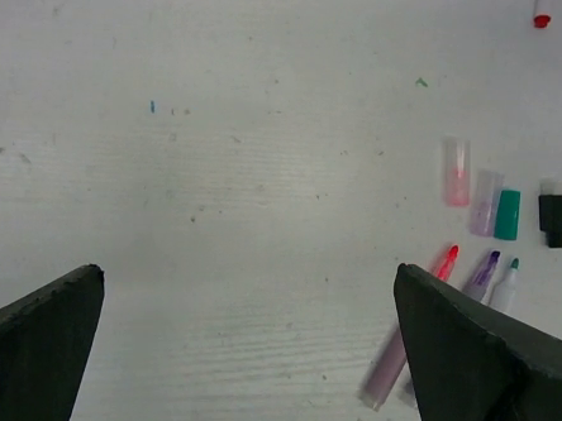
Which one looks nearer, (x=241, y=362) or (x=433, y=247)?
(x=241, y=362)

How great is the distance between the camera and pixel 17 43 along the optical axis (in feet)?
0.810

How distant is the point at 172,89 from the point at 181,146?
1.23 inches

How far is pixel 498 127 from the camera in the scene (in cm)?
30.8

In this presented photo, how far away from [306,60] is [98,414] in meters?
0.220

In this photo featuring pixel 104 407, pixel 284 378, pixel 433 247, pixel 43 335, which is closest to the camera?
pixel 43 335

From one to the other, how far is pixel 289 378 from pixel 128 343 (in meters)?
0.088

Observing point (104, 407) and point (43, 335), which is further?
point (104, 407)

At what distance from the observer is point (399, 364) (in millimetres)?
287

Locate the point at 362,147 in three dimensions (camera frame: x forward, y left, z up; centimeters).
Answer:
(28.7, -4.8, 3.7)

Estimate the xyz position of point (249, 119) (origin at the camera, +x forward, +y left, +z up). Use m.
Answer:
(0.273, 0.017, 0.051)

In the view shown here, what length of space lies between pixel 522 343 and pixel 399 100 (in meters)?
0.222

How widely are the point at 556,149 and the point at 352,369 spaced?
193 millimetres

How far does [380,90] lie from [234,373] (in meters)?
0.181

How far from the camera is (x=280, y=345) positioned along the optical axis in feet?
0.894

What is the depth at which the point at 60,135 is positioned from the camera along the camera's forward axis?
0.822 feet

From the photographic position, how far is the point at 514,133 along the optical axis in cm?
31.0

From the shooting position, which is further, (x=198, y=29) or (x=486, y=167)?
(x=486, y=167)

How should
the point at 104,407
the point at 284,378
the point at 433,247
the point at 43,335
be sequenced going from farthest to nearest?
the point at 433,247, the point at 284,378, the point at 104,407, the point at 43,335

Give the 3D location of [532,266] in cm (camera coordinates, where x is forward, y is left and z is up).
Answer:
(31.0, -15.9, -3.5)

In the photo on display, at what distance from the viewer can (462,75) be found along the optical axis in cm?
30.3

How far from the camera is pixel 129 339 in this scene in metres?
0.255

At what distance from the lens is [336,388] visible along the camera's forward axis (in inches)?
10.97
